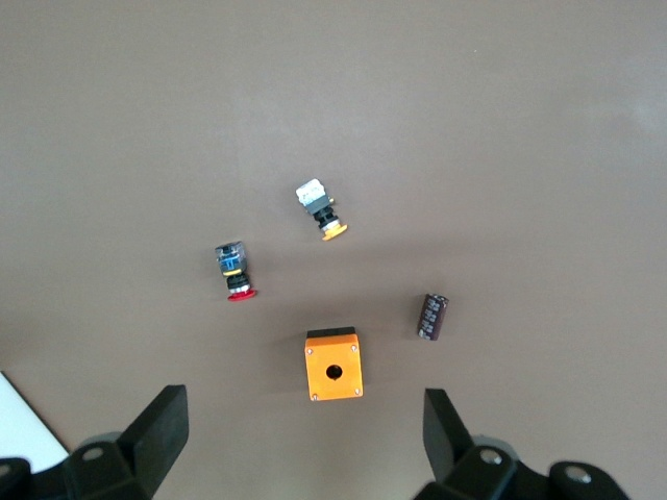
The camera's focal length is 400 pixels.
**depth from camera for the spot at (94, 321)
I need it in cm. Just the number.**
58.1

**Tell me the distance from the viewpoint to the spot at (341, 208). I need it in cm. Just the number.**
56.3

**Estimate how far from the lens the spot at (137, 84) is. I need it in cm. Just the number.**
52.8

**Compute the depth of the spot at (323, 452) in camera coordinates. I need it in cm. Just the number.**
62.6

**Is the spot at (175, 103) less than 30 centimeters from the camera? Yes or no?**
no

